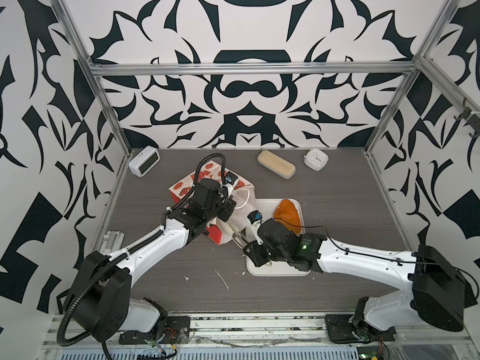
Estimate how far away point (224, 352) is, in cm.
71.8
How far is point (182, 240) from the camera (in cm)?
58.6
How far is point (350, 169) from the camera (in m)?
1.188
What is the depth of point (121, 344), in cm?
72.5
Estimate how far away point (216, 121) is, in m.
1.144
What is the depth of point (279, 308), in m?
0.794
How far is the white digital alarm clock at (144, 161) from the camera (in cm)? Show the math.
Edges: (133, 173), (156, 149)
Physical span ≈ 14.5 cm
Span in the image = √((156 − 133)² + (173 − 149)²) = 33 px
Focal length ≈ 260 px
Distance from the camera = focal length × physical span / span in the image = 260 × 14.5 / 33 = 114.2 cm
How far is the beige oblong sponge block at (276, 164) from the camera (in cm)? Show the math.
Edges: (258, 154), (294, 175)
Physical span ≈ 18.9 cm
Span in the image = √((294 − 258)² + (175 − 154)²) = 42 px
Distance from the camera = focal length × physical span / span in the image = 260 × 18.9 / 42 = 117.0 cm
